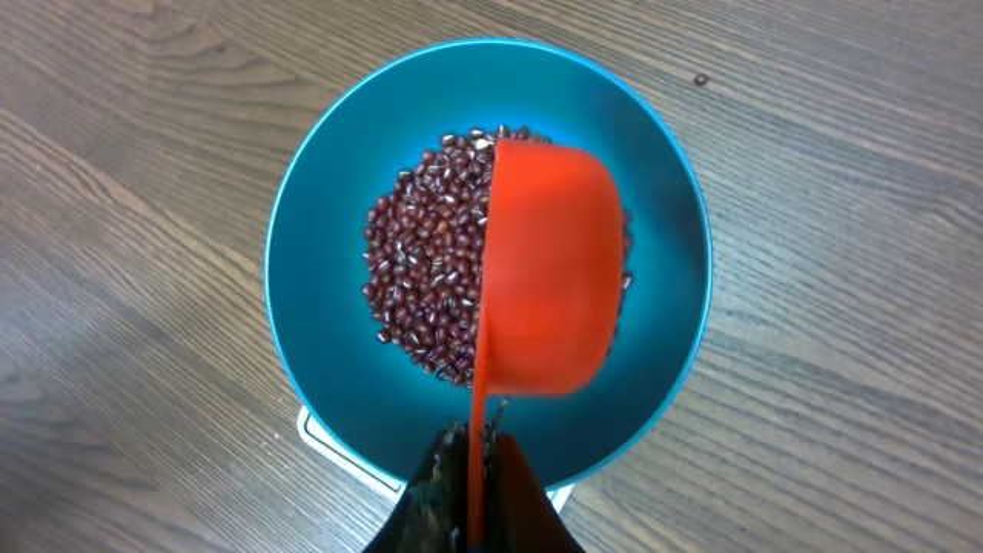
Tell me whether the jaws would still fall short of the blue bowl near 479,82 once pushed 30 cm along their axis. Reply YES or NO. NO
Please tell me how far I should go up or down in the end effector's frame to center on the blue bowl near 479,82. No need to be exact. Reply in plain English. The gripper's vertical error to the blue bowl near 479,82, expressed in its own frame, is 6 cm up.
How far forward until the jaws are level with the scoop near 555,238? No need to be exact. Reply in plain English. Along the gripper's pointing direction, the scoop near 555,238 lies ahead of the fingertips by 2 cm.
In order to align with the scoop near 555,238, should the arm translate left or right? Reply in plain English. With the gripper as reference, the scoop near 555,238 sits to the right.
